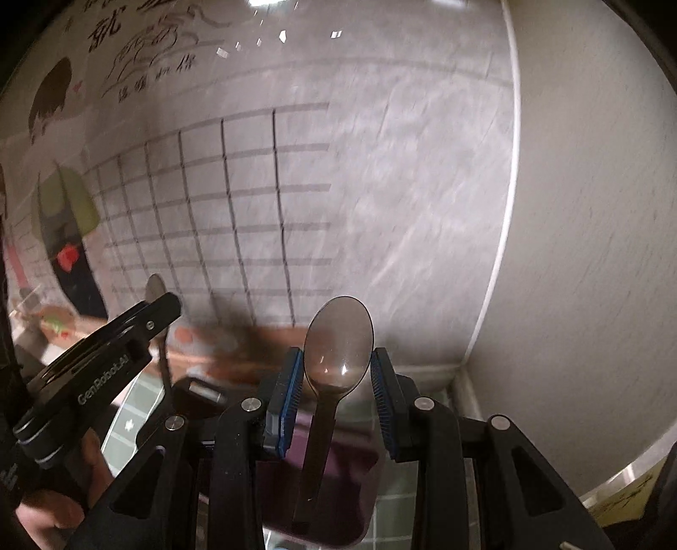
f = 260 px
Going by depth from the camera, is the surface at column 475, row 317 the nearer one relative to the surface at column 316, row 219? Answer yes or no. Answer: No.
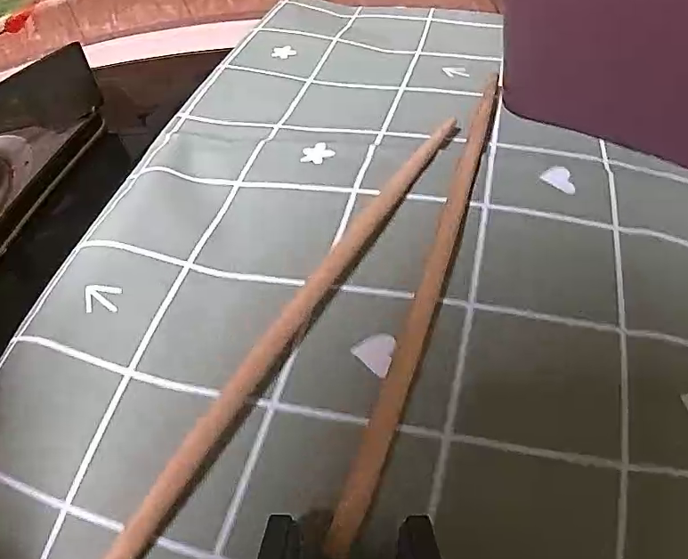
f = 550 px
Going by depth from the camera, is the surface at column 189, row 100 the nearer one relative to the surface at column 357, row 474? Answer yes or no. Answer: No.
